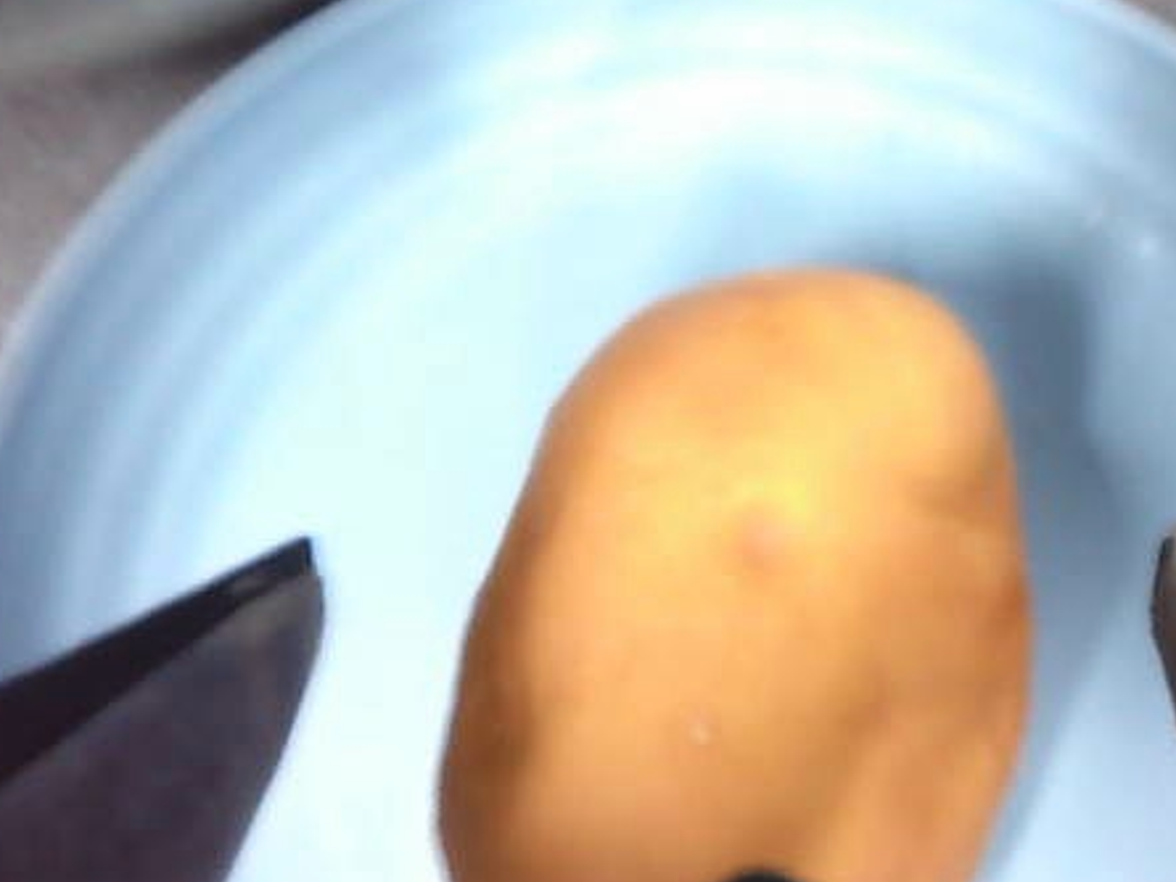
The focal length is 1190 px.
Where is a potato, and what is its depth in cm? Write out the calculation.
Location: (762, 584)
Endpoints: (471, 623), (1029, 623)
Apparent span = 1029 − 471 = 558 px
Real span ≈ 5.6 cm
Distance = focal length × real span ÷ apparent span = 1190 × 5.6 ÷ 558 = 11.9 cm
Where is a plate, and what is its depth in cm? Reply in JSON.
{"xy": [672, 106], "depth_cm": 17.0}
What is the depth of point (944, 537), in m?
0.113
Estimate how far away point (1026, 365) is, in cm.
16.5
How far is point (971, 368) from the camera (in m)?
0.122
